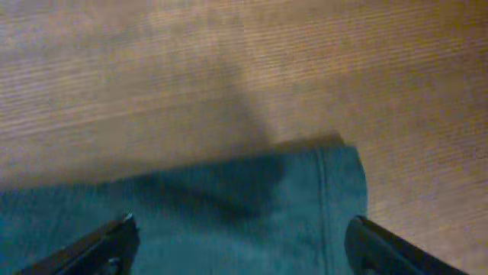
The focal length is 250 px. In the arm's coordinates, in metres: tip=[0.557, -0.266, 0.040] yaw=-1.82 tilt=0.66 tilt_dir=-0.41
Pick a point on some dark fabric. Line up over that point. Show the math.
Dark fabric: at (246, 216)
Going straight down, the gripper lands at: (232, 217)
Gap right in the image ≈ 0.008 m
Gap up in the image ≈ 0.000 m
Image right, in the arm's axes = (cos(yaw), sin(yaw)) = (cos(-1.82), sin(-1.82)) = (-0.247, -0.969)
Image up, in the arm's axes = (-sin(yaw), cos(yaw)) = (0.969, -0.247)
Move = gap right × image right + gap up × image up = 0.008 × (-0.247, -0.969) + 0.000 × (0.969, -0.247) = (-0.002, -0.008) m
New position = tip + move = (0.557, -0.266) + (-0.002, -0.008) = (0.555, -0.274) m
Length of the move = √((-0.002)² + (-0.008)²) = 0.008 m
Already lined up (within 0.02 m)? 0.008 < 0.02, so yes
